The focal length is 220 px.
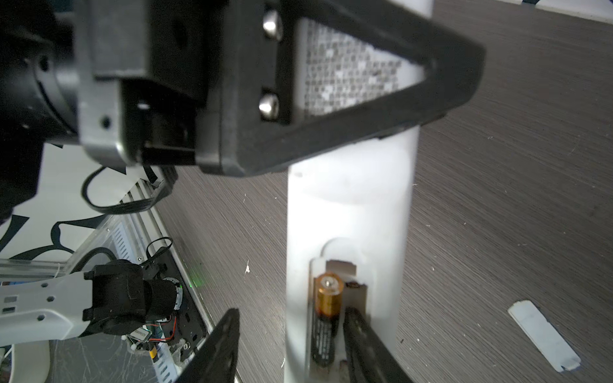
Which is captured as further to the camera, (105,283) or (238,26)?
(105,283)

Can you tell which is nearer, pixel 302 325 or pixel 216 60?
pixel 216 60

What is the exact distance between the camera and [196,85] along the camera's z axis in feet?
0.20

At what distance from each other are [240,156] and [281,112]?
20 mm

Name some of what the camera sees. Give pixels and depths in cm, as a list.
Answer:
- seated battery (328, 321): 8.6 cm
- lifted remote (350, 205): 8.3 cm

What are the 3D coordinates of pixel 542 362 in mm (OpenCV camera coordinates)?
(246, 167, 245)

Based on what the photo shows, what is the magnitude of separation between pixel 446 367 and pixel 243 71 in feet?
1.15

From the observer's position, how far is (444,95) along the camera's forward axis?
6.9cm

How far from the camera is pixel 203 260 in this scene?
41.5 centimetres

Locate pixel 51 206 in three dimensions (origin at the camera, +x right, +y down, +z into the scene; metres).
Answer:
(-0.569, 0.031, 0.456)

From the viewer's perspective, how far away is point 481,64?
0.07 meters

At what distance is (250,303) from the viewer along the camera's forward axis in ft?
1.18

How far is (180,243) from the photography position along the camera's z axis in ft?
1.46

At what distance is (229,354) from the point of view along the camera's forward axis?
0.255 ft

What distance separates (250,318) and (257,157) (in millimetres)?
359

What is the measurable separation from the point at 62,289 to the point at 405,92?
382 millimetres

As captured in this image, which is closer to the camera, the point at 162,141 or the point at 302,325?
the point at 162,141

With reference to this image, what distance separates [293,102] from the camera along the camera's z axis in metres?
0.08
